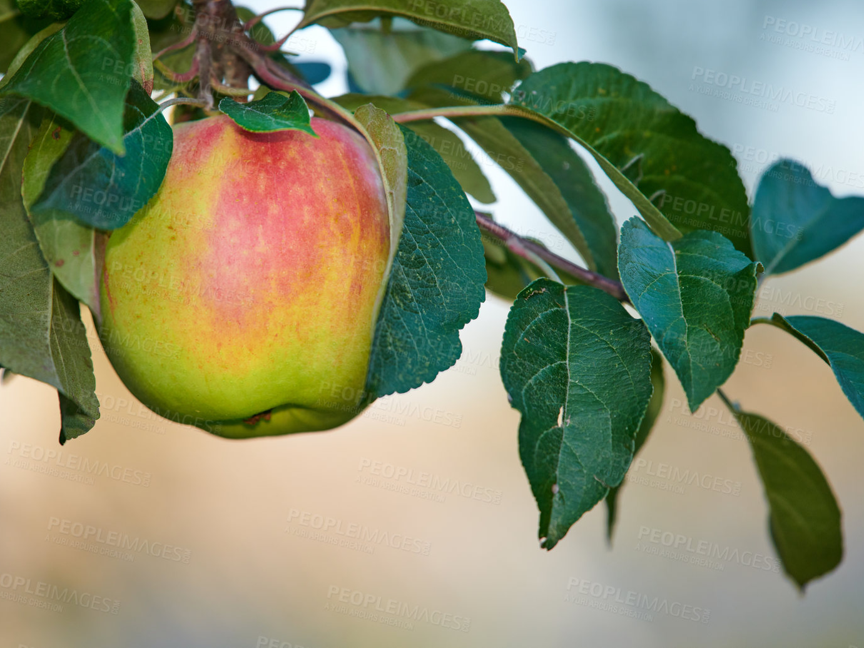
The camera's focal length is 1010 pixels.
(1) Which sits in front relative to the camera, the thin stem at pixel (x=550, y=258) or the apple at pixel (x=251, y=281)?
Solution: the apple
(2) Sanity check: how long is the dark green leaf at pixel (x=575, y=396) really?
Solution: 6 centimetres
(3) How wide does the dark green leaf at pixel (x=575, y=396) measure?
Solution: 3 centimetres
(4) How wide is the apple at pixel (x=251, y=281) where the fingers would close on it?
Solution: 8 centimetres
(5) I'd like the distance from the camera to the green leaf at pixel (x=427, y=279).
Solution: 23 centimetres
